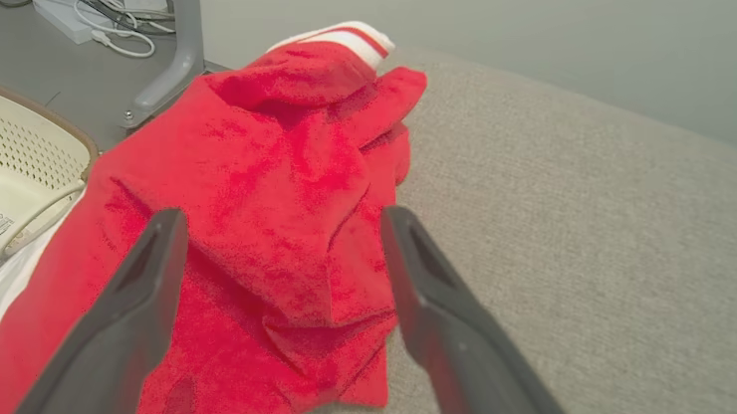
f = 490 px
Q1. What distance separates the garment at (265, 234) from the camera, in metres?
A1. 0.145 m

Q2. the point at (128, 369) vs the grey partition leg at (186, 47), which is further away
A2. the grey partition leg at (186, 47)

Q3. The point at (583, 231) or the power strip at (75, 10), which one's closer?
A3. the point at (583, 231)

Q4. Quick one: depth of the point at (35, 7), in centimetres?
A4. 100.3 cm

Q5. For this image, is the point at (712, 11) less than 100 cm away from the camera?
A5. yep

